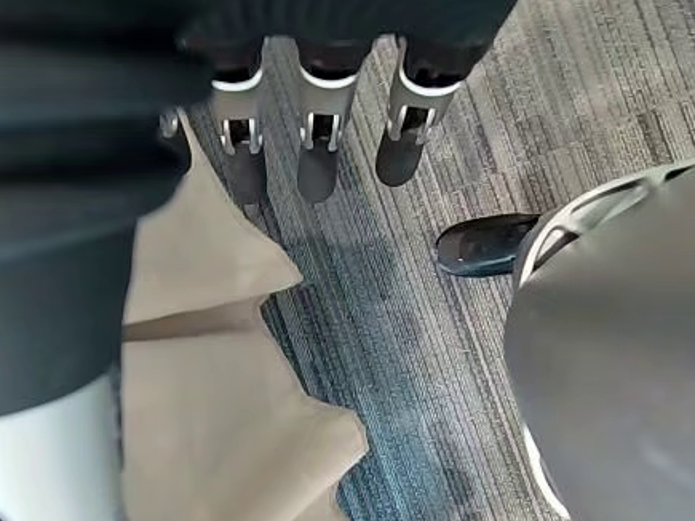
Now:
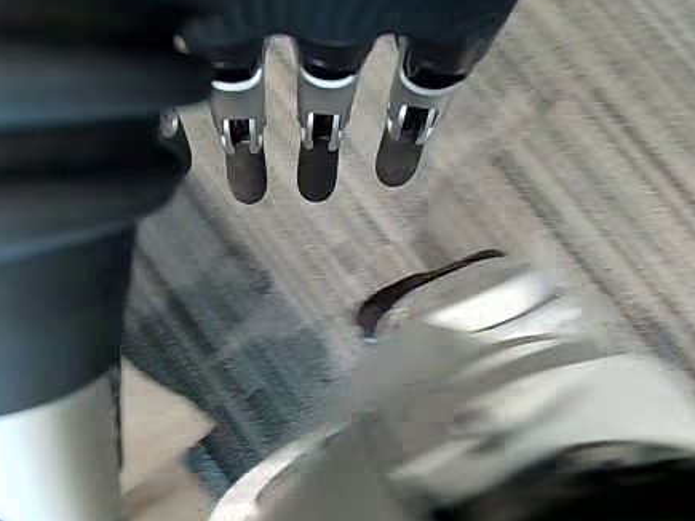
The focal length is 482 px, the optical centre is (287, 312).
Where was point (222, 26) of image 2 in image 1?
on the gripper
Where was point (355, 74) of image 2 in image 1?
on the gripper
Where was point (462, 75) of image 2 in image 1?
on the gripper
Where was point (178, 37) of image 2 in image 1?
on the gripper
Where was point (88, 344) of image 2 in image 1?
on the gripper
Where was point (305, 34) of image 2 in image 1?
on the gripper
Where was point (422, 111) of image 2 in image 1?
on the gripper
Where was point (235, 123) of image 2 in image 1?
on the gripper
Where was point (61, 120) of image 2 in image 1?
on the gripper
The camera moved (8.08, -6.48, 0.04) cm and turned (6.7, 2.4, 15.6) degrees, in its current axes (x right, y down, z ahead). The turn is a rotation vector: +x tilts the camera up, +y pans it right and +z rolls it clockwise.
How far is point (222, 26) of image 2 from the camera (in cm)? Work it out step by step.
Match in image 1: it moves with the camera, so can't triangulate
Depth by eye ~ 6.3 cm
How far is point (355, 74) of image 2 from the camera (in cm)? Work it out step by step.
Match in image 1: it moves with the camera, so can't triangulate
Depth by eye ~ 14.0 cm
